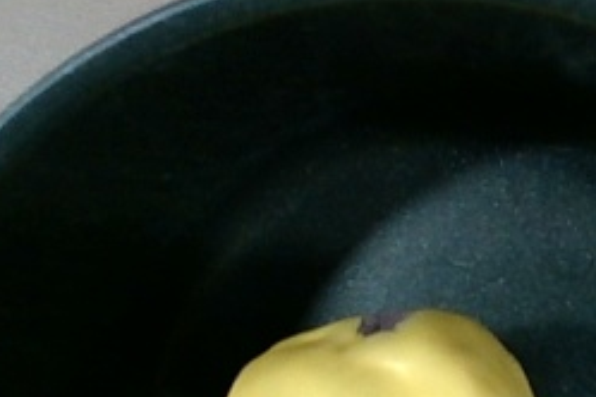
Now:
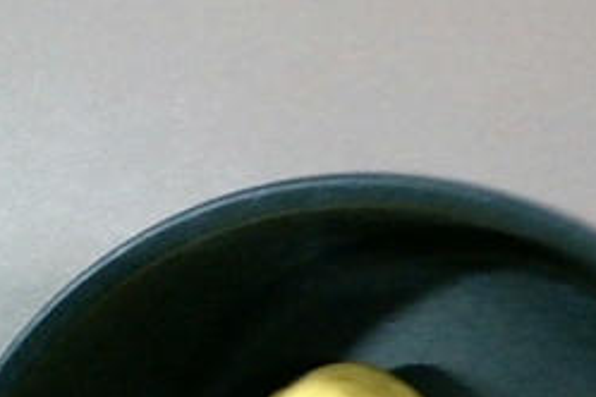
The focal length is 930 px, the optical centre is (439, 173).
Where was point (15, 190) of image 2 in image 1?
out of view
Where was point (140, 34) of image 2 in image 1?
out of view
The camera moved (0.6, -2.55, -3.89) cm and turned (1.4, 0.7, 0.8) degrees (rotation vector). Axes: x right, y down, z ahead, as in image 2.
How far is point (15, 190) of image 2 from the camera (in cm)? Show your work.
Same point in image 1: out of view, so can't triangulate
Depth by eye: about 26.7 cm
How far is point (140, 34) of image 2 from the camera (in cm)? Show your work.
Same point in image 1: out of view, so can't triangulate
Depth by eye: about 26.3 cm
